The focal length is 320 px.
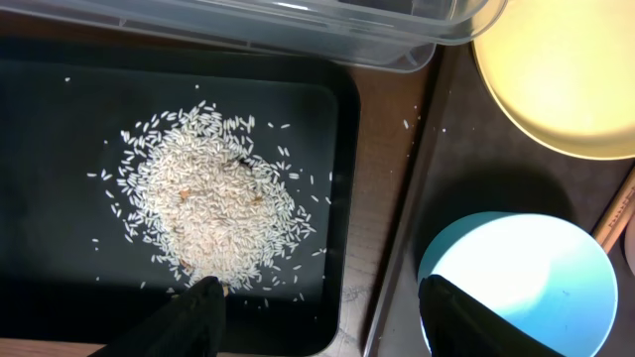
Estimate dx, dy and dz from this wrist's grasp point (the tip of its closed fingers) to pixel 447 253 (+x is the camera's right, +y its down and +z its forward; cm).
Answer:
(8.0, 1.2, 10.4)

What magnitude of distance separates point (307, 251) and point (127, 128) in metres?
0.153

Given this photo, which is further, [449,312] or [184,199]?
[184,199]

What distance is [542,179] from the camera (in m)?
0.228

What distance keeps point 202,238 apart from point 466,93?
0.692ft

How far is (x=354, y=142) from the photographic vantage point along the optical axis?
0.200 meters

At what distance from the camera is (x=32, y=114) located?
0.220 metres

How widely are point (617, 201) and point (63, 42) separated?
1.310 feet

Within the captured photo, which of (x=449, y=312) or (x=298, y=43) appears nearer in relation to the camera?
(x=449, y=312)

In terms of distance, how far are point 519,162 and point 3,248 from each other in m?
0.381

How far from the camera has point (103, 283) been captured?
0.241m

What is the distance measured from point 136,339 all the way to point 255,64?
0.183 m

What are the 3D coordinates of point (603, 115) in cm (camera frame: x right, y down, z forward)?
(19.5, -4.4, 22.0)

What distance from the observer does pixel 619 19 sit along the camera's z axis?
0.688 ft

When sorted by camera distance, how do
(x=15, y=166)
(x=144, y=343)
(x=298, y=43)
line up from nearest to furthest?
(x=144, y=343)
(x=298, y=43)
(x=15, y=166)

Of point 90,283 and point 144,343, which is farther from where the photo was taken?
point 90,283

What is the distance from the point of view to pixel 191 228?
0.231 m

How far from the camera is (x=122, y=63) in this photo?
8.37 inches

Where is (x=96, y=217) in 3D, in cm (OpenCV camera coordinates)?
(-16.2, 2.8, 23.2)

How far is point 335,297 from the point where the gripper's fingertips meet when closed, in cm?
13.0

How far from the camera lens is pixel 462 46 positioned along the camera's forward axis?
0.213 metres

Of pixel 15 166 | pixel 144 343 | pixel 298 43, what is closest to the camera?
pixel 144 343

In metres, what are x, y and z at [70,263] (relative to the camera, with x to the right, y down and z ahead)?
(-0.187, 0.063, 0.239)

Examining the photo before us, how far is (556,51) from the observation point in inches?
8.39

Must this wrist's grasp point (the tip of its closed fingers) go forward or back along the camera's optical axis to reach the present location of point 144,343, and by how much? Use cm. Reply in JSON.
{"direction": "back", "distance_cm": 3.3}

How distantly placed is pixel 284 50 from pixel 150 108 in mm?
100

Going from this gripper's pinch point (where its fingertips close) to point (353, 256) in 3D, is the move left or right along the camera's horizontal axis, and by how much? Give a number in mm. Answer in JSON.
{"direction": "right", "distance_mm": 26}
